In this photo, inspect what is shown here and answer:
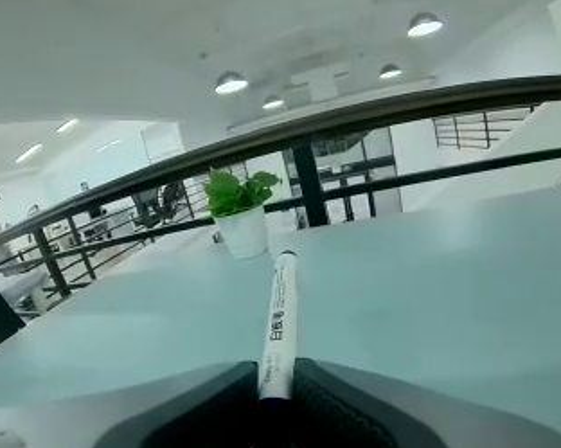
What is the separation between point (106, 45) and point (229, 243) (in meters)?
4.276

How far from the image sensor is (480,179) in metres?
1.898

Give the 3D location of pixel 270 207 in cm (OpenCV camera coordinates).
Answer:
(-3.2, -5.3, 87.4)

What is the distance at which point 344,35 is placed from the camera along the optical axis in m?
4.996

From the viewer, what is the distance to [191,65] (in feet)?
15.794

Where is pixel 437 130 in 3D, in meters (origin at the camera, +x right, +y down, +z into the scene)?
(4.070, -2.433, 6.324)

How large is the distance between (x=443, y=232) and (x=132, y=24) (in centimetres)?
467.1

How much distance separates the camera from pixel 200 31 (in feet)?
12.959

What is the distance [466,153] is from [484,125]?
76.7 centimetres

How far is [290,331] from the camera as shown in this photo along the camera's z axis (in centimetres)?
12.4

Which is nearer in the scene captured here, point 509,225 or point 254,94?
point 509,225

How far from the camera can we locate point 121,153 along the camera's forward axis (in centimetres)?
571.0

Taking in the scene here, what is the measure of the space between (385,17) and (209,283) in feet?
19.986

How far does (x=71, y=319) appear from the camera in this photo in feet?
1.492

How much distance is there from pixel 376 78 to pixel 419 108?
6529 mm

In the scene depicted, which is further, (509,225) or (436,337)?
(509,225)

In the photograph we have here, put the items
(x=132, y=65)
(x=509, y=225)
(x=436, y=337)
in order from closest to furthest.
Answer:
(x=436, y=337) → (x=509, y=225) → (x=132, y=65)

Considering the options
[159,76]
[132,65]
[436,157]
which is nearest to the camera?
[132,65]

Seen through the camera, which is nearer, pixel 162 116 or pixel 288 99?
pixel 162 116

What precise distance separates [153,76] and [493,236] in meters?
5.188

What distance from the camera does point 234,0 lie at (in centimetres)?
348.7

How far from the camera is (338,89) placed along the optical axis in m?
6.319

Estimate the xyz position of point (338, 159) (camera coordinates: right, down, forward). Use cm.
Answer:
(165.7, -184.2, 754.6)
